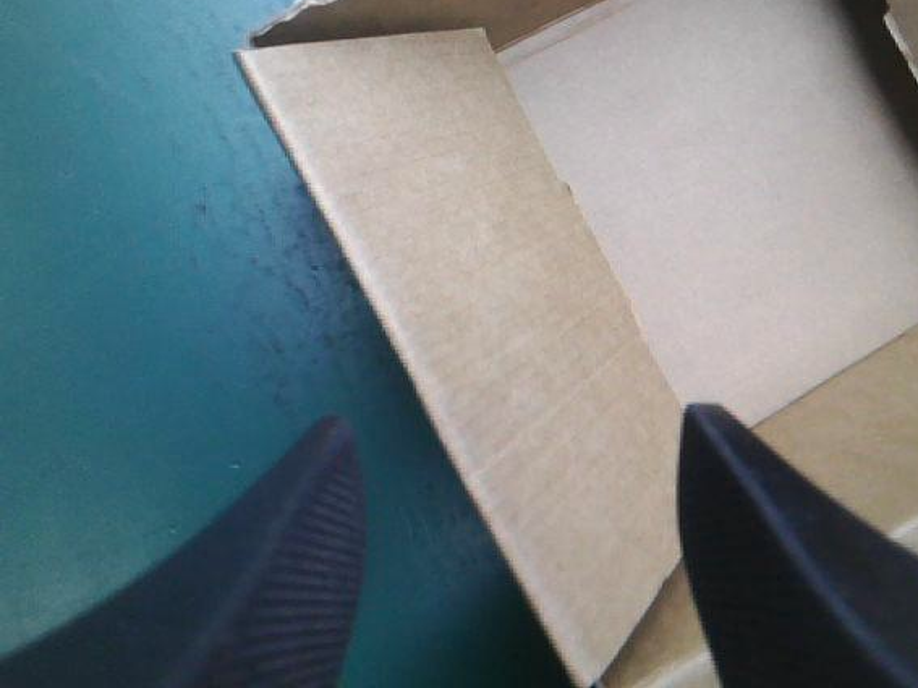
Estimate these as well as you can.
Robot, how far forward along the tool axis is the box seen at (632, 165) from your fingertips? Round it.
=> Around 0.20 metres
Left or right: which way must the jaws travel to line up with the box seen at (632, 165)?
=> Right
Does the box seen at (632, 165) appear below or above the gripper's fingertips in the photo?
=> Above
